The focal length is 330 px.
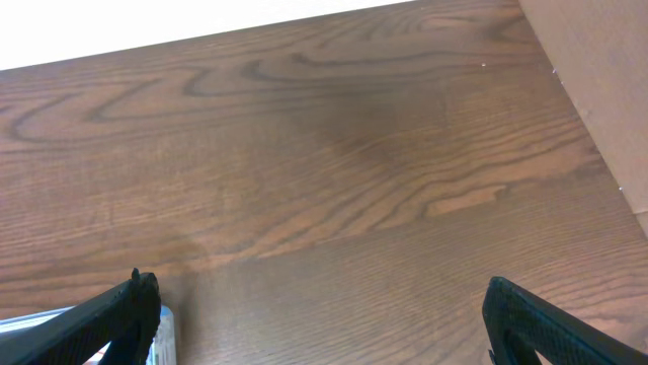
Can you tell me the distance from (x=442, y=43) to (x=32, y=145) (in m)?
0.612

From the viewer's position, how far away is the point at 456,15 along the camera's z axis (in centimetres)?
53.7

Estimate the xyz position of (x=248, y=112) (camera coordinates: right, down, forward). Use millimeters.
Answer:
(-103, -98, 467)

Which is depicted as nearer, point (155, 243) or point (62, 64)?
point (155, 243)

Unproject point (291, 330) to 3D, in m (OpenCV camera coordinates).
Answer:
(-0.035, 0.173, 0.381)

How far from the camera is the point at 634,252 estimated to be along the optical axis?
42.2 cm

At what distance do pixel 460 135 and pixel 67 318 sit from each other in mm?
482

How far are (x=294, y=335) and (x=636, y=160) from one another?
0.490 meters

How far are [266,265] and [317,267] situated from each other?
6.2 centimetres

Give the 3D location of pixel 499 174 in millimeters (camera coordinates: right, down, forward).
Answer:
(246, -9, 450)

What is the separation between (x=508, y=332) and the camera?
0.274 ft

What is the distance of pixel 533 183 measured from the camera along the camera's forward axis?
0.448 meters

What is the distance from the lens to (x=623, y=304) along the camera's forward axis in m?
0.401

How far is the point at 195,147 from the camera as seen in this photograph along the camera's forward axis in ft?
1.468

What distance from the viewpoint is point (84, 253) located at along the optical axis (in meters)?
0.399

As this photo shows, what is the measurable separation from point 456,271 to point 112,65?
22.06 inches

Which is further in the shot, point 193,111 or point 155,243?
point 193,111

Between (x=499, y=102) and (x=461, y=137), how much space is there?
0.291 ft

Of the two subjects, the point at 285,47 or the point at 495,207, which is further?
the point at 285,47

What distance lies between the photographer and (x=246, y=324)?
1.249 ft

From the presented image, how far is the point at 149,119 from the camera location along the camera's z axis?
45.8 centimetres

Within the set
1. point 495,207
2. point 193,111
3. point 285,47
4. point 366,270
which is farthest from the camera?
point 285,47

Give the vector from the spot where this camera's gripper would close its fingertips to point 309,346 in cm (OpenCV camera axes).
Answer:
(-1.3, 15.5, 28.1)

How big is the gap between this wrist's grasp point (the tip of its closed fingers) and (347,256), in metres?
0.321

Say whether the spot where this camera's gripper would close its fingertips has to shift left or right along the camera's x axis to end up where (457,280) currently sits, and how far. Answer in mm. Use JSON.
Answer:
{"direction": "right", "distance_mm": 168}

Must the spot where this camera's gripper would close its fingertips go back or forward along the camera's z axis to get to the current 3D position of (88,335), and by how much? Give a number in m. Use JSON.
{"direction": "back", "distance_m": 0.027}

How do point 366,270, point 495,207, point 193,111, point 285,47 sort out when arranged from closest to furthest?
point 366,270 < point 495,207 < point 193,111 < point 285,47
